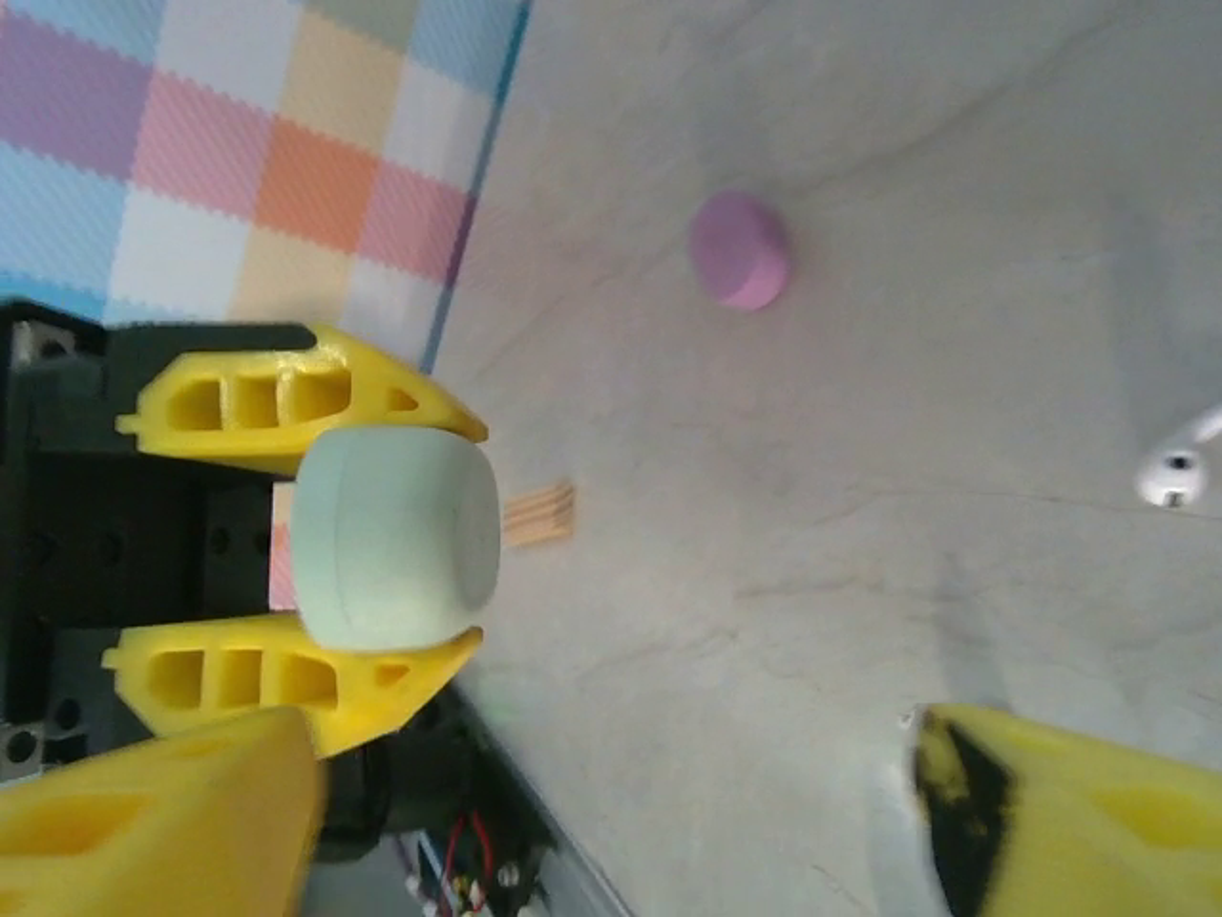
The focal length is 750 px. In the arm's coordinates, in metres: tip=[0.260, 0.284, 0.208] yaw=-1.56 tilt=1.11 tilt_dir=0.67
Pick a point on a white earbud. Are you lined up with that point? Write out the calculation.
White earbud: pixel (1173, 478)
Where the gripper would land, going straight down: (1163, 723)
Offset right in the image ≈ 0.022 m
Offset up in the image ≈ 0.063 m
Image right, in the arm's axes = (cos(yaw), sin(yaw)) = (cos(-1.56), sin(-1.56)) = (0.011, -1.000)
Image up, in the arm's axes = (-sin(yaw), cos(yaw)) = (1.000, 0.011)
Move = offset right × image right + offset up × image up = 0.022 × (0.011, -1.000) + 0.063 × (1.000, 0.011) = (0.063, -0.021) m
Target = tip + move = (0.260, 0.284) + (0.063, -0.021) = (0.323, 0.263) m
Distance to move = √(0.063² + (-0.021)²) = 0.066 m
Lined up (within 0.02 m)? 0.066 ≥ 0.02, so no
